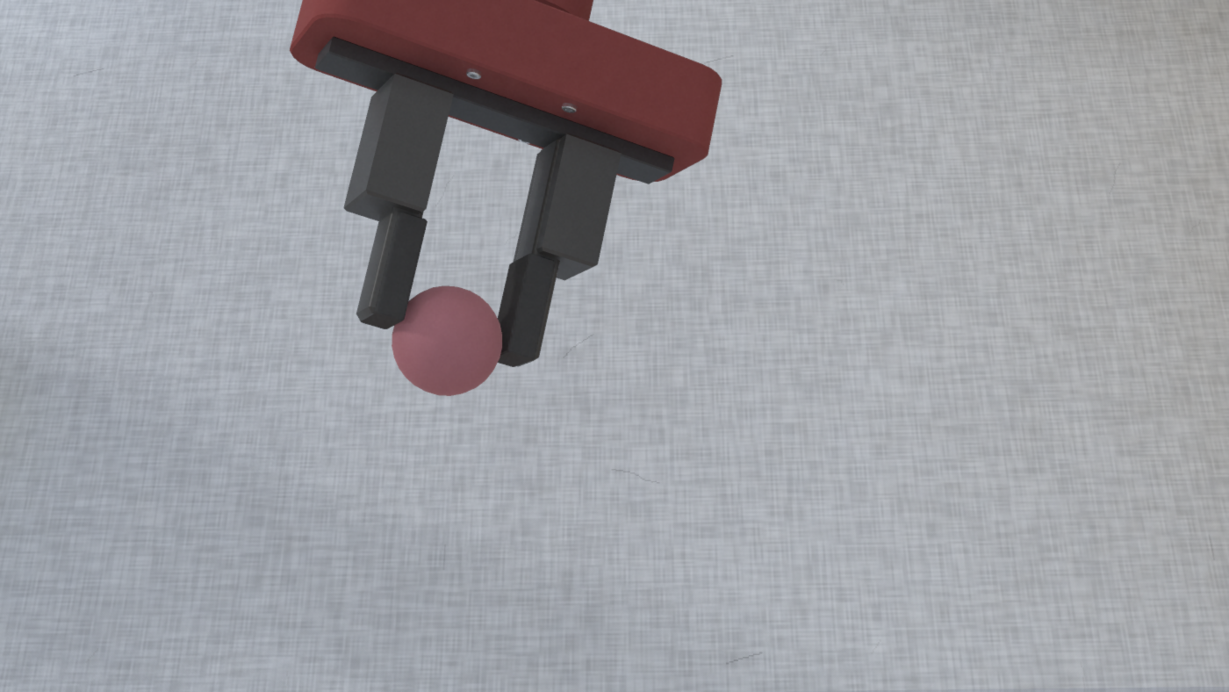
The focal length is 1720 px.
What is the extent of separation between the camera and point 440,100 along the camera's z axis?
0.554 m

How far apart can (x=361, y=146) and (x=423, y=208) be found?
0.121 ft

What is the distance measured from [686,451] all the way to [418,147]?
242 millimetres

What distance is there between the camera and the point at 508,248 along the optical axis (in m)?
0.804

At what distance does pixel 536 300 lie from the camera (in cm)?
56.2

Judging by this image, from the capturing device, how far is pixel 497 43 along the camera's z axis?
0.550 meters

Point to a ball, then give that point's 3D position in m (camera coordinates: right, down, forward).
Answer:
(447, 341), at (-0.053, -0.002, 0.540)

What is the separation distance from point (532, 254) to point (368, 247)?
0.259 metres

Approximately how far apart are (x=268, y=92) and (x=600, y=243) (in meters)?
0.347

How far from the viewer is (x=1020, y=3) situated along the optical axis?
876 millimetres

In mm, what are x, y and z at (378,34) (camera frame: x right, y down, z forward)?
(-74, -98, 539)

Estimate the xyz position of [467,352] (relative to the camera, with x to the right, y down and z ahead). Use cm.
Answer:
(-4.6, 0.2, 54.2)

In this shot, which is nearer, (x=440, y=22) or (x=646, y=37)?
(x=440, y=22)

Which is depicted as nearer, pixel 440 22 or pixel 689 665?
pixel 440 22

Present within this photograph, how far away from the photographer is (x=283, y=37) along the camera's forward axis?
2.883 feet

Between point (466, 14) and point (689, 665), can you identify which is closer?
point (466, 14)

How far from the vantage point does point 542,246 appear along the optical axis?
56.1 centimetres

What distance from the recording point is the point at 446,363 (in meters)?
0.541
